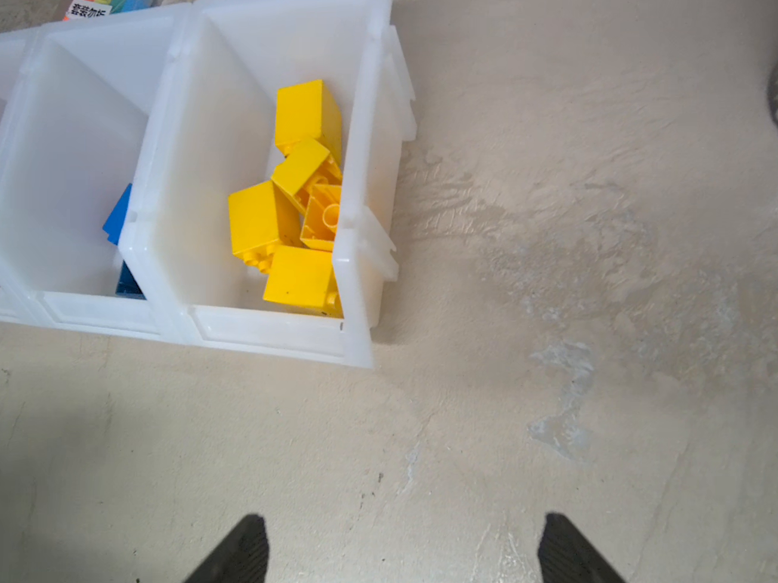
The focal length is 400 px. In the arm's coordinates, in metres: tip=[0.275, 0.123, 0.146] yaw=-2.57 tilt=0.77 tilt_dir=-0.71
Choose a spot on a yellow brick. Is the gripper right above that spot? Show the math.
Yellow brick: pixel (264, 218)
Spot straight below the gripper: (466, 477)
Offset right in the picture ≈ -0.109 m
Offset up in the picture ≈ 0.141 m
Picture right, in the arm's axes = (cos(yaw), sin(yaw)) = (cos(-2.57), sin(-2.57)) = (-0.841, -0.541)
Picture up, in the arm's axes = (-sin(yaw), cos(yaw)) = (0.541, -0.841)
Move = offset right · picture right + offset up · picture up = -0.109 · (-0.841, -0.541) + 0.141 · (0.541, -0.841) = (0.168, -0.060) m
Target = tip + move = (0.275, 0.123) + (0.168, -0.060) = (0.443, 0.063) m
Length of the move = √(0.168² + (-0.060)²) = 0.178 m
Lined up (within 0.02 m)? 0.178 ≥ 0.02, so no
